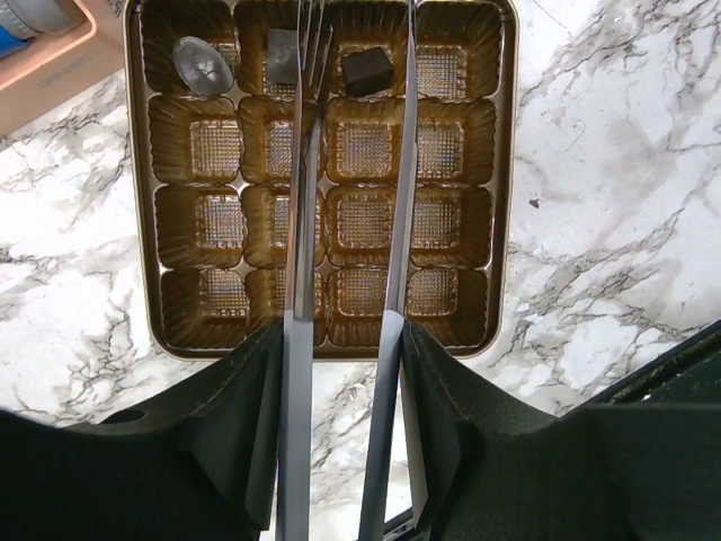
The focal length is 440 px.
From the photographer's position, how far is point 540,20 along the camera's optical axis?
0.849 feet

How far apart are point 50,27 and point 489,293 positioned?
0.888 ft

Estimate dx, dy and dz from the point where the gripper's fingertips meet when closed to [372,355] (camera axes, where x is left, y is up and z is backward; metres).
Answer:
(-0.011, -0.023, -0.085)

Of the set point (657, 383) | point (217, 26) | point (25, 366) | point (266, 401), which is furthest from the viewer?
point (657, 383)

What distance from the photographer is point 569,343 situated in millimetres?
297

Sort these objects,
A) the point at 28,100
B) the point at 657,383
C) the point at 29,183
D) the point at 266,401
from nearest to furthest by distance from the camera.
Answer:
the point at 266,401, the point at 28,100, the point at 29,183, the point at 657,383

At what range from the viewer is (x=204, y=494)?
0.07 m

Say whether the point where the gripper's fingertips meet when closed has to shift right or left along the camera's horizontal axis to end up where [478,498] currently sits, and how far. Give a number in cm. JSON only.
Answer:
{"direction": "right", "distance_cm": 2.2}

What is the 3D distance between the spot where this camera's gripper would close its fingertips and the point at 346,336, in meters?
0.10

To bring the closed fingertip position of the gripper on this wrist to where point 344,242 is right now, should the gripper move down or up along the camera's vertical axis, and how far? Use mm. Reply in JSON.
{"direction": "up", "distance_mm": 39}

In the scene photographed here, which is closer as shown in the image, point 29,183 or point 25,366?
point 29,183

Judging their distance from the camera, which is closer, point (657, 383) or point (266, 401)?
point (266, 401)

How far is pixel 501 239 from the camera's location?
22.6cm

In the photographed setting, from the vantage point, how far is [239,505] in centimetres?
9.1

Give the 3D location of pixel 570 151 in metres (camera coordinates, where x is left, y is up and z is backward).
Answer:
(-0.129, 0.077, -0.273)

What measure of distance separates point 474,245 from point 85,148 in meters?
0.24

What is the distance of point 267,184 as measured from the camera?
253 millimetres

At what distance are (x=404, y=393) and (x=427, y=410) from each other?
1.78 inches

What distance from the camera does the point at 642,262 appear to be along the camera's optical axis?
28.8 centimetres

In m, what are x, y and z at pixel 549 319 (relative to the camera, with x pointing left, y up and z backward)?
(-0.123, -0.029, -0.293)

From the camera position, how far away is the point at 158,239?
0.22 metres

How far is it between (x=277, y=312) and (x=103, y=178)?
13.3cm

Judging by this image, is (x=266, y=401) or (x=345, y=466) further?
(x=345, y=466)

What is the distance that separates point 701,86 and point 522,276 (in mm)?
158

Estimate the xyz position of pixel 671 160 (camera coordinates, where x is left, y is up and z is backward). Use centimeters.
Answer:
(-19.5, 7.3, -27.7)

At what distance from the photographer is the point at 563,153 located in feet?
0.90

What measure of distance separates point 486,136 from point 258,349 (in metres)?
0.18
